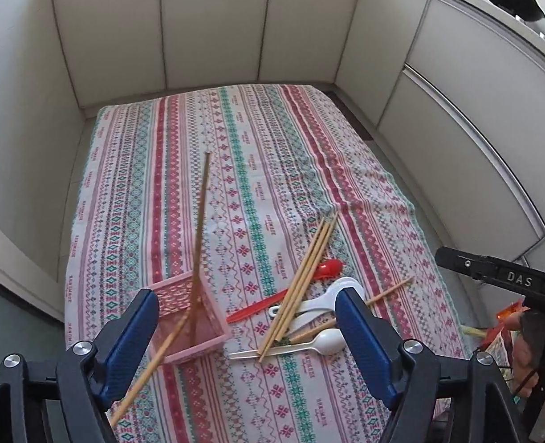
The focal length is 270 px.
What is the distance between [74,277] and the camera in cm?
31.5

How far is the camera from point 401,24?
722mm

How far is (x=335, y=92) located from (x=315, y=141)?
0.880m

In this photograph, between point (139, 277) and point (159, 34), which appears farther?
point (159, 34)

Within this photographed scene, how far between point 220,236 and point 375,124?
37.08 inches

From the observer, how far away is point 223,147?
513mm

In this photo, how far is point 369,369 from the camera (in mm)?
82

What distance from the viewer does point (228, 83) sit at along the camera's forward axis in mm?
1082

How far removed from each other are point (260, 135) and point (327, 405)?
1.633 feet

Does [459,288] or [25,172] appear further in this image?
[459,288]

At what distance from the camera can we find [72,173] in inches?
31.67

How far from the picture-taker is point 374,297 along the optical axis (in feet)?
1.269

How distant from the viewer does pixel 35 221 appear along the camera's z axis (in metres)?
0.519

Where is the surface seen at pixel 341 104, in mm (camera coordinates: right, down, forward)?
(349, -570, 1232)

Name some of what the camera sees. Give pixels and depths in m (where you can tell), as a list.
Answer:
- loose chopstick (140,382)
- pink basket (193,324): 0.263 m

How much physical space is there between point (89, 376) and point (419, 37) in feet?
3.530

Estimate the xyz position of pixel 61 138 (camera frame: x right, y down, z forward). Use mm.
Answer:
(-731, -293, 718)

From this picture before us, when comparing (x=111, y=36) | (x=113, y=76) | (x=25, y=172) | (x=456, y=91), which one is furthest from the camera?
(x=113, y=76)
